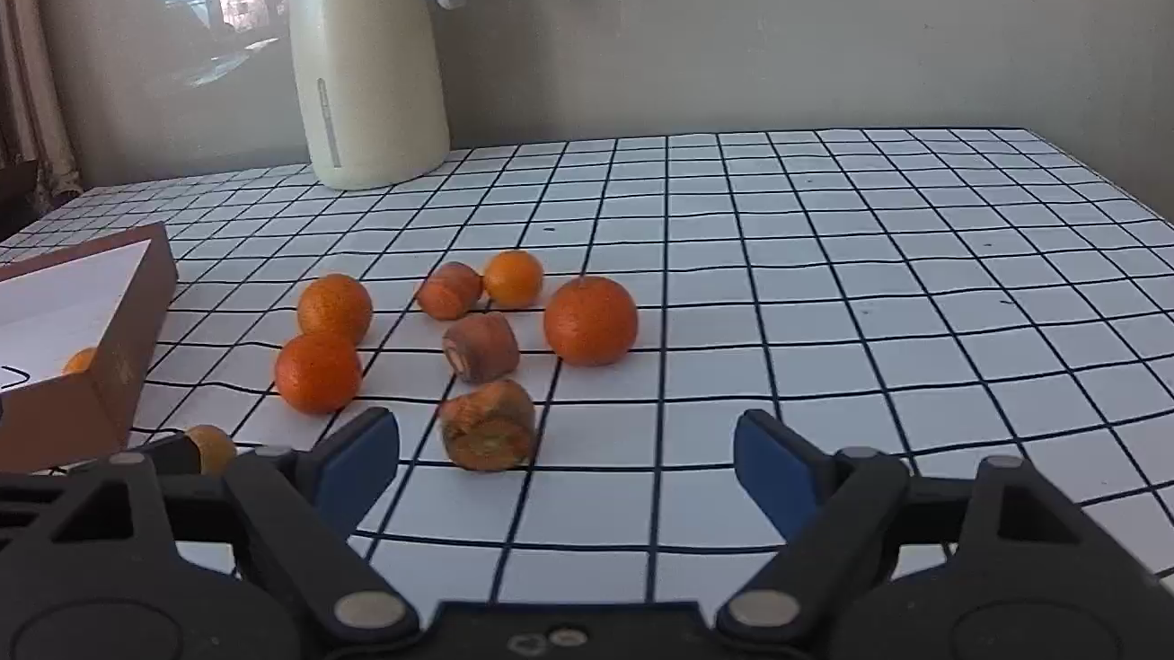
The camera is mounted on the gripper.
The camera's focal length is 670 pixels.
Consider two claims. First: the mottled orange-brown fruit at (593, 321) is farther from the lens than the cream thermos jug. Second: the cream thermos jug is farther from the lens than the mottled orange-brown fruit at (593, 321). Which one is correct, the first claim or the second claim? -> the second claim
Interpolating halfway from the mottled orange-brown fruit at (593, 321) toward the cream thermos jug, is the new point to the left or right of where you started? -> left
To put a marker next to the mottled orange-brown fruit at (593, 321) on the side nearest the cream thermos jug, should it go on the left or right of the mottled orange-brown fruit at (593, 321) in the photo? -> left
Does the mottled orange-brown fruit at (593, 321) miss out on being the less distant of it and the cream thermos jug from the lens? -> no
